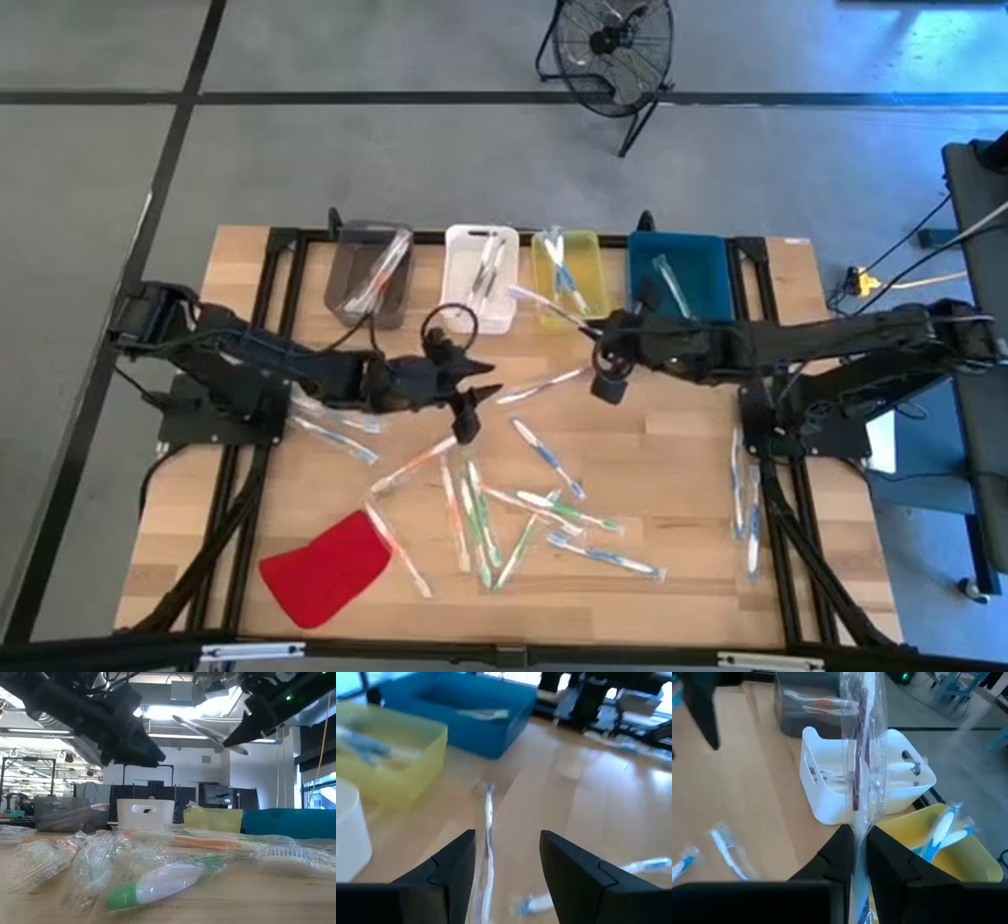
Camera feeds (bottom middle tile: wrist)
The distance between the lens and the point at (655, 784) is 402 millimeters.
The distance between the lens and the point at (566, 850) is 84 millimeters.
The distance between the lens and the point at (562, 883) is 83 millimeters.
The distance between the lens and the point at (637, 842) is 302 millimeters.
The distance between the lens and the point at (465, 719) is 352 millimeters.
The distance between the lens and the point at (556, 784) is 365 millimeters.
